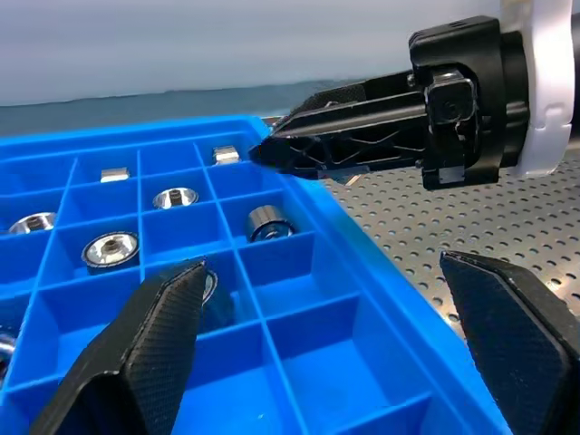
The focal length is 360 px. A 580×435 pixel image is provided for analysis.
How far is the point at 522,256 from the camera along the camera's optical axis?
0.951 feet

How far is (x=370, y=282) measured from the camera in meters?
0.17

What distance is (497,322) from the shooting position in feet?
0.26

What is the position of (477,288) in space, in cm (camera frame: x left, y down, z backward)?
(-4.7, 1.6, -8.7)

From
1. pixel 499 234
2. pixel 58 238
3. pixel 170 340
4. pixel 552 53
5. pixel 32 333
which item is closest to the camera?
pixel 170 340

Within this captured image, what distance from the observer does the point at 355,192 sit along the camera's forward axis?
0.35 meters

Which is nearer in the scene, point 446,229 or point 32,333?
point 32,333

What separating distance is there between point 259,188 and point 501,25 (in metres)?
0.22

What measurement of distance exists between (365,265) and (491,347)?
94mm

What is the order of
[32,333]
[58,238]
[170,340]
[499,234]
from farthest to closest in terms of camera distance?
[499,234]
[58,238]
[32,333]
[170,340]

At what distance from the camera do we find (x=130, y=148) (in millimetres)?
297

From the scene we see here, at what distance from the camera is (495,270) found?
82 millimetres

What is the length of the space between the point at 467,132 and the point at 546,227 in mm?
264

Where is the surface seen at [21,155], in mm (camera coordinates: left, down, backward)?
(210, -54, -276)

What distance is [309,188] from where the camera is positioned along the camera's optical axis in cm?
23.5

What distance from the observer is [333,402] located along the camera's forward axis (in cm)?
17.4

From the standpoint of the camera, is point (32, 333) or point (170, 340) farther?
point (32, 333)

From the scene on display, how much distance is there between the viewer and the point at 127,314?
0.07 m

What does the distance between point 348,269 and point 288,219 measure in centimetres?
8.0

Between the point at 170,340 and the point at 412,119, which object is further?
the point at 412,119

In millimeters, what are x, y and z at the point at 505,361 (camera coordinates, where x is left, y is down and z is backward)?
(-47, 30, -76)

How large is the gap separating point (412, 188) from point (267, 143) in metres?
0.26

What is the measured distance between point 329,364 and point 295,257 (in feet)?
0.23
